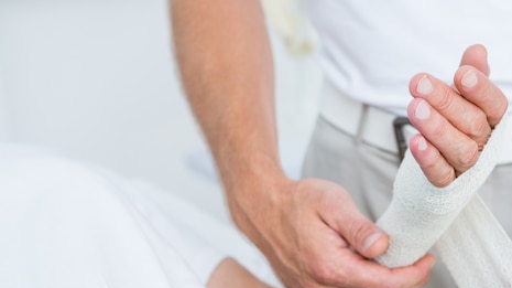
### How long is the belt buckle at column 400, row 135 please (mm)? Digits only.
45

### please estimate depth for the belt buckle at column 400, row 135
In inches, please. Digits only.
57.5

